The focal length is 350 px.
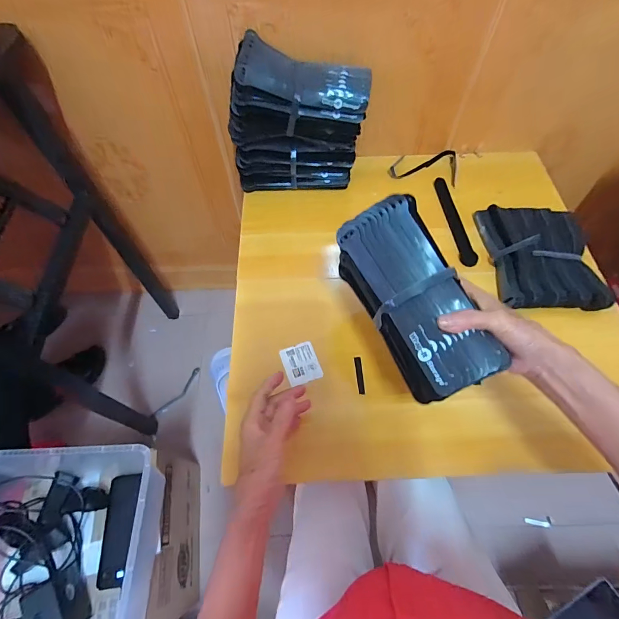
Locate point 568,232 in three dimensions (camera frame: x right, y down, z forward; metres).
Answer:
(0.436, -0.130, 0.586)

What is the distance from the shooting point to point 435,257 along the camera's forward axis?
1.177ft

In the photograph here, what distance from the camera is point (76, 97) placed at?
612 millimetres

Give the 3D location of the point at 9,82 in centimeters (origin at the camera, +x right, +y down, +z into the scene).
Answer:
(-45.2, -34.2, 52.5)

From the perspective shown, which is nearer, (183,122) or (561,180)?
(183,122)

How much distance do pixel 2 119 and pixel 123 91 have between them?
0.617 ft

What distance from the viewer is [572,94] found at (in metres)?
0.677

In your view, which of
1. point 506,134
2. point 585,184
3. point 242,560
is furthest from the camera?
point 585,184

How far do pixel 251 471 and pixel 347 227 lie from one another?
269 millimetres

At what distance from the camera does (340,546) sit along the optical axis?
458 mm

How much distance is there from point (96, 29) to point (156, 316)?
74.4 cm

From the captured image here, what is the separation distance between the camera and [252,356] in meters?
0.511

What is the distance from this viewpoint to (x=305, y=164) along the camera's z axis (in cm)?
62.1

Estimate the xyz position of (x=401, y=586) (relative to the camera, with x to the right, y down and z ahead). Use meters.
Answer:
(0.101, 0.303, 0.382)

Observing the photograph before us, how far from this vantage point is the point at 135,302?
45.98 inches

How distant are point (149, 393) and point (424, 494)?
33.43 inches

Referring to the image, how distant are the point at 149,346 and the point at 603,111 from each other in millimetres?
1247

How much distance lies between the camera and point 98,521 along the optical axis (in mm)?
595

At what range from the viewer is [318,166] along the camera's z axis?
2.057 ft

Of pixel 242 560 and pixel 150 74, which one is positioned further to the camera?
pixel 150 74

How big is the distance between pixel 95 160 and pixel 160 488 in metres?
0.649

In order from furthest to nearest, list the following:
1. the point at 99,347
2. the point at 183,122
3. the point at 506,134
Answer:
the point at 99,347, the point at 506,134, the point at 183,122

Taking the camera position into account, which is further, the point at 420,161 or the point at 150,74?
the point at 420,161
